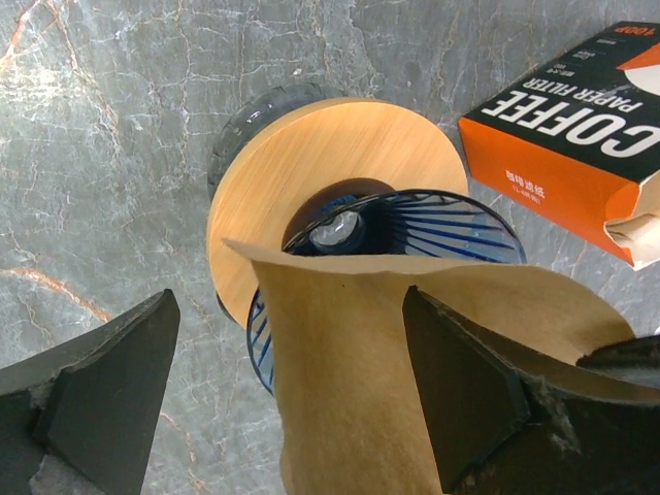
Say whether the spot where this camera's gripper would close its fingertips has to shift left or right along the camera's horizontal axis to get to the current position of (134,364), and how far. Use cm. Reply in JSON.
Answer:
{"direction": "left", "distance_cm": 3.4}

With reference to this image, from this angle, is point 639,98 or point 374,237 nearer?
point 374,237

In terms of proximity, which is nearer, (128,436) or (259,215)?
(128,436)

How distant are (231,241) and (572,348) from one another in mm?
116

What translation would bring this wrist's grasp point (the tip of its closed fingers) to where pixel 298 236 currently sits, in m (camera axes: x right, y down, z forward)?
(0.001, -0.021, 0.025)

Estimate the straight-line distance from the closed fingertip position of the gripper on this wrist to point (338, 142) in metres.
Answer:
0.064

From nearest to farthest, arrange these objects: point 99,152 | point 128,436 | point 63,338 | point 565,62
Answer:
point 128,436 → point 99,152 → point 63,338 → point 565,62

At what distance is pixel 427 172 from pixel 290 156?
62 mm

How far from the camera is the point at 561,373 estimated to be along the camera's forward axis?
0.272ft

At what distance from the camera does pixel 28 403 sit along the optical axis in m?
0.063

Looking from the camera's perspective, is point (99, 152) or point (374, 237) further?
point (99, 152)

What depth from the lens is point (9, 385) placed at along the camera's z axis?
6.8 cm

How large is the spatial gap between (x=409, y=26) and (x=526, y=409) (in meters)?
0.253

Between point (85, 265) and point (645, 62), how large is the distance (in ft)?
1.174

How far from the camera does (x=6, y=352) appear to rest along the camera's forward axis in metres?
0.274

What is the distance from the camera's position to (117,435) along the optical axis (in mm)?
94

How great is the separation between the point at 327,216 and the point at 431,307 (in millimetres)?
64

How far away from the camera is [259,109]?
260 mm

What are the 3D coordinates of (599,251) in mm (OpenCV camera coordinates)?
(253, 3, 440)

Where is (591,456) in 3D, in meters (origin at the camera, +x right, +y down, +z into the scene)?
(0.034, 0.027, 0.060)

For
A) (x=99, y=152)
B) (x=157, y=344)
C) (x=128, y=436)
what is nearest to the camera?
(x=128, y=436)

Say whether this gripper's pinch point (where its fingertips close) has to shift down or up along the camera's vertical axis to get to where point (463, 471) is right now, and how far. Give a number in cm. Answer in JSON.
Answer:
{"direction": "down", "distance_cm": 3.3}

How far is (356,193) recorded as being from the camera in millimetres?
185

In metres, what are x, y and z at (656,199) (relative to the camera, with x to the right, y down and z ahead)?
(0.179, -0.026, 0.258)

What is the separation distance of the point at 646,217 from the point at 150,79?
27.8 centimetres

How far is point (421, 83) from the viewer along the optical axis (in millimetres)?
290

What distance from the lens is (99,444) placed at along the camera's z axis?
0.086 metres
